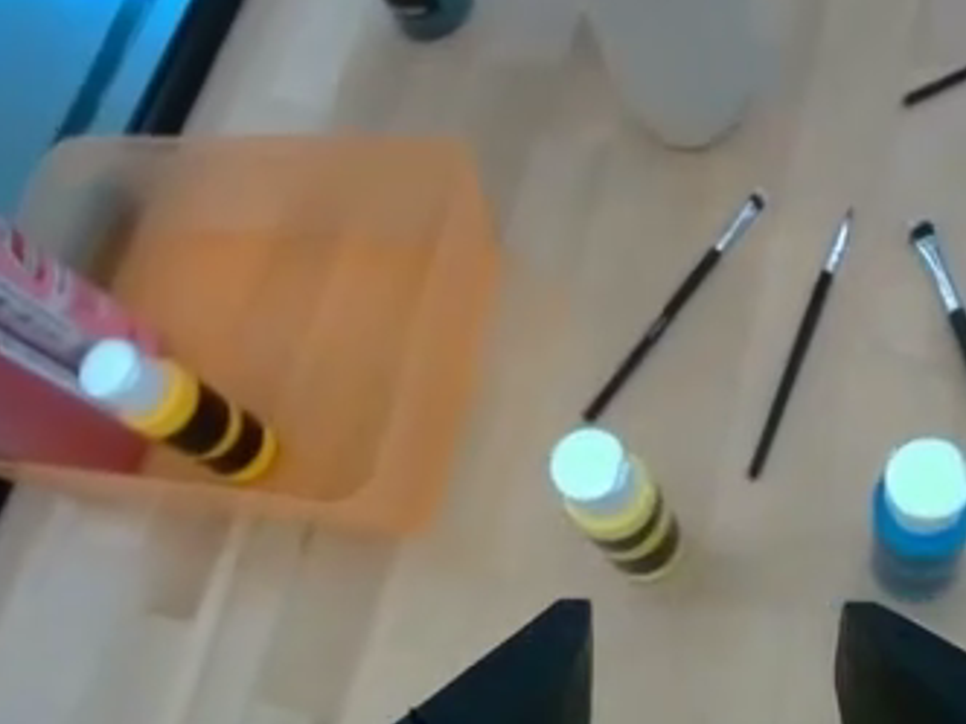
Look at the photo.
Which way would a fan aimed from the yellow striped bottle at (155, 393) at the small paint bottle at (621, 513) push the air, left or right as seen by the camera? Right.
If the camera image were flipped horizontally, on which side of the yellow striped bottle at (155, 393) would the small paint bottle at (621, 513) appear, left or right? Left.
